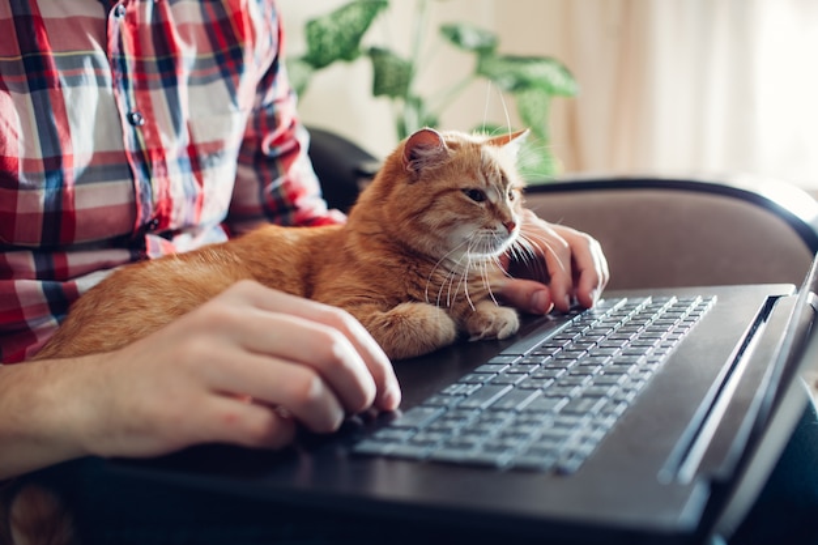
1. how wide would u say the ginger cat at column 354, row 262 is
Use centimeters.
12.6
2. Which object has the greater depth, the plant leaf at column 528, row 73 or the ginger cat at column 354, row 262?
plant leaf
